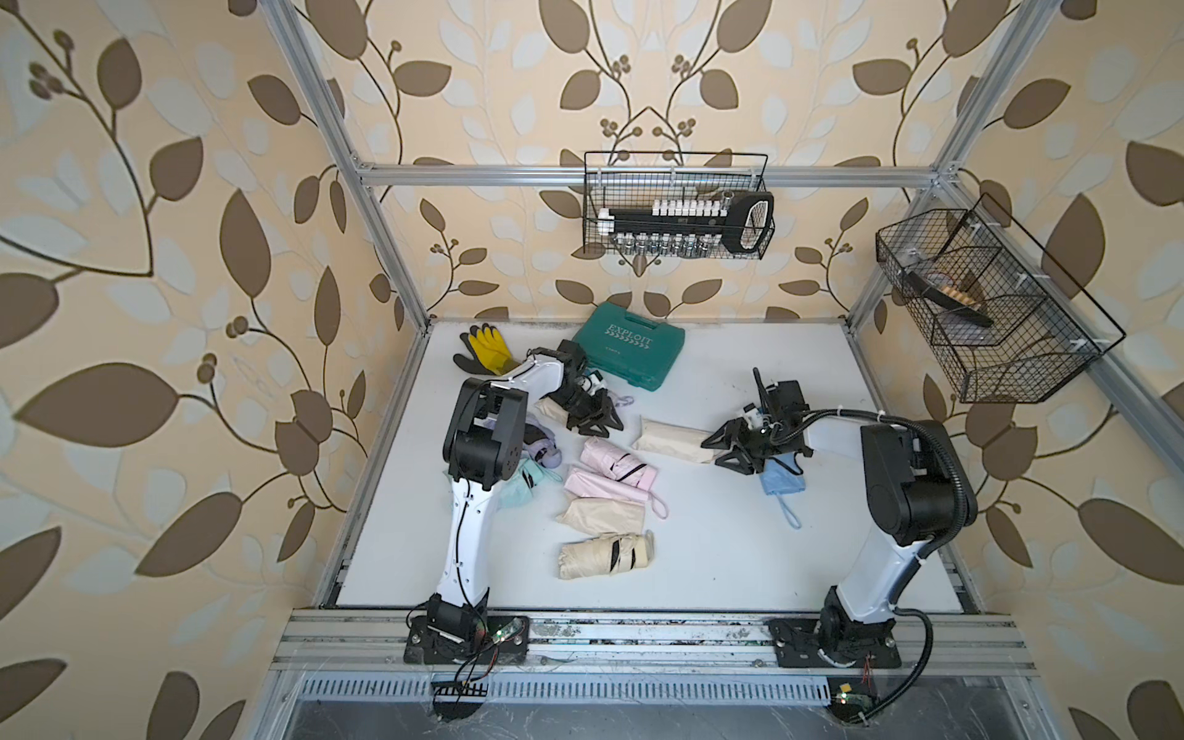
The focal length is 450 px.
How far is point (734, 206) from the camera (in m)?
0.825
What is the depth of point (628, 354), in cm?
110.5
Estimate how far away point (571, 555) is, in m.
0.802
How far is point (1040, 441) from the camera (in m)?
0.741
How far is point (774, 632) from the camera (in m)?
0.757
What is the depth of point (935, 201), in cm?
94.0
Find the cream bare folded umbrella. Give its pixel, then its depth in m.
(607, 552), 0.807 m
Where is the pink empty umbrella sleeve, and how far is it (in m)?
(581, 482), 0.905 m
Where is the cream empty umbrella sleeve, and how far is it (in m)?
(597, 517), 0.869 m
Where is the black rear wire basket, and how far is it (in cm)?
(655, 205), 82.4 cm
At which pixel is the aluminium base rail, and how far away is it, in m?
(655, 641), 0.763 m
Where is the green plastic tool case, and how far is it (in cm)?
(636, 351), 110.9 cm
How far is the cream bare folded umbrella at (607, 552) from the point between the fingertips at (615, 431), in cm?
27.1
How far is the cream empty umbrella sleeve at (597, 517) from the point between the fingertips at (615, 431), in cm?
20.0
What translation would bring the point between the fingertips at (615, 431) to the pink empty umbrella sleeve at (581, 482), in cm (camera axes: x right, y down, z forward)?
-7.0, 8.8, -9.6
